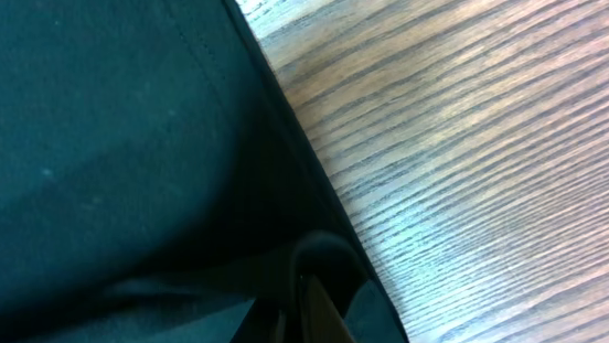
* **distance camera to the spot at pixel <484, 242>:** 162 mm.
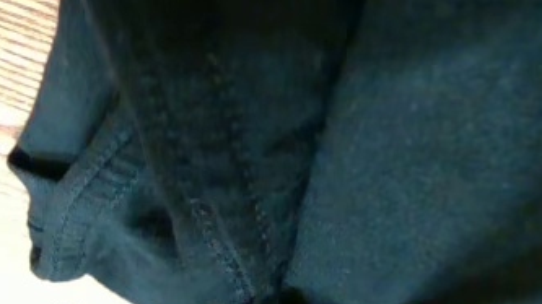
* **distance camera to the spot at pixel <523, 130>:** 86 mm.
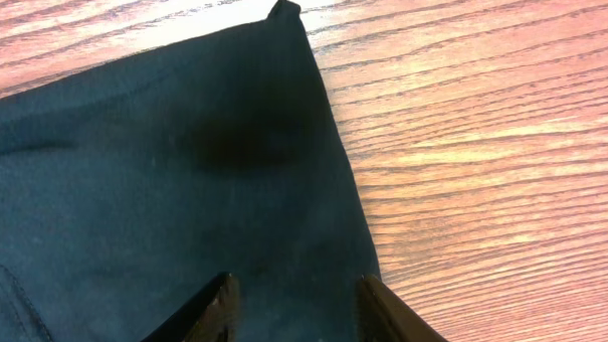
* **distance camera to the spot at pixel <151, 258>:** 176 mm.
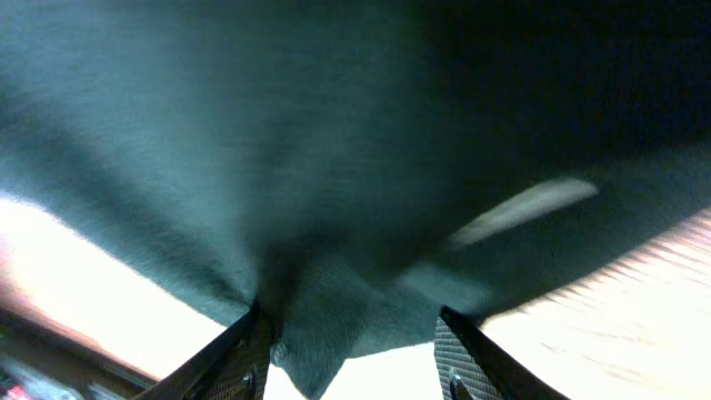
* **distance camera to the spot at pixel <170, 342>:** 214 mm.
